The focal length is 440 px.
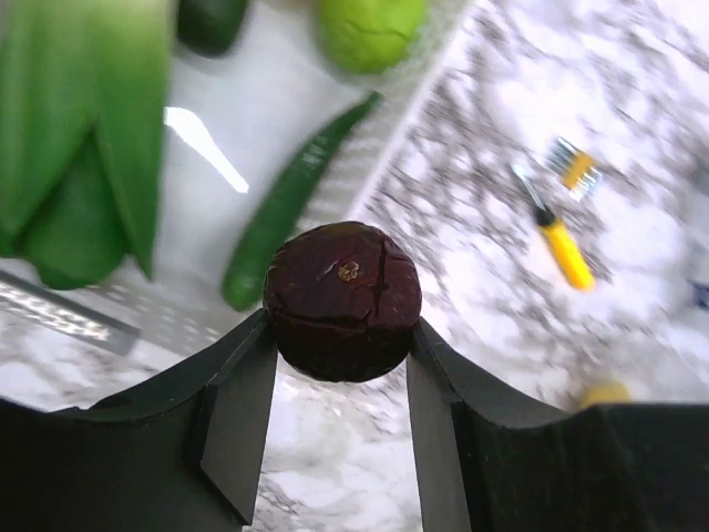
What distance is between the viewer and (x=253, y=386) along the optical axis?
0.110 metres

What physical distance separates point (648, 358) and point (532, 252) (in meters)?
0.225

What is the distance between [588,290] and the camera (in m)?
0.433

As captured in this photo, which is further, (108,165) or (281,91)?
(281,91)

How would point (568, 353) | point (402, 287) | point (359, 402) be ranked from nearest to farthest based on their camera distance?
point (402, 287), point (359, 402), point (568, 353)

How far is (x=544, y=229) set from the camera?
15.26 inches

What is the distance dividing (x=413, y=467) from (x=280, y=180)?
0.893 ft

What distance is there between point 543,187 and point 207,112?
11.37 inches

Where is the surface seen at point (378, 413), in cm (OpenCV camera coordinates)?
(1.7, 11.8, 36.0)

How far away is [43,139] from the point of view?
176 millimetres

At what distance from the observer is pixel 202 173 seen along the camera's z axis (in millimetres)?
278

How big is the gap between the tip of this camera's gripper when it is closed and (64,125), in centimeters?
14.0

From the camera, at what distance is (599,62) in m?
0.394

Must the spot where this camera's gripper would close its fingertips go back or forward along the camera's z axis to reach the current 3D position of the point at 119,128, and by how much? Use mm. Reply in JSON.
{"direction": "forward", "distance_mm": 34}

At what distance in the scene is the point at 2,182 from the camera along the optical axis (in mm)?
176

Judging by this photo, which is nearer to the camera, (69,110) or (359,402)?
(69,110)

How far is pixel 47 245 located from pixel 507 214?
331mm

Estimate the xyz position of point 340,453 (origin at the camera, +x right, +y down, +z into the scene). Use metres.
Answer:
(-0.014, 0.148, 0.351)

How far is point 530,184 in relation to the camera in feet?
1.253

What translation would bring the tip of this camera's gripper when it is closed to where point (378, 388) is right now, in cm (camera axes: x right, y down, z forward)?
(2.3, 7.7, 20.7)

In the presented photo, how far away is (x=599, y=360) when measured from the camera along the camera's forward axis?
0.455 meters

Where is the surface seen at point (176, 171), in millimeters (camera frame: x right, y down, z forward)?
(-114, -63, 273)

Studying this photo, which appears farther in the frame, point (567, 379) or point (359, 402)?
point (567, 379)

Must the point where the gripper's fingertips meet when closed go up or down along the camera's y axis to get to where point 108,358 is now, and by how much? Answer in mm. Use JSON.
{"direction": "down", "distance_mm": 37}

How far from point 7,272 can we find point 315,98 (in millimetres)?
216

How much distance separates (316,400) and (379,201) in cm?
16.1

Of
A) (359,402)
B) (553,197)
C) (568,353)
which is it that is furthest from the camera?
(568,353)
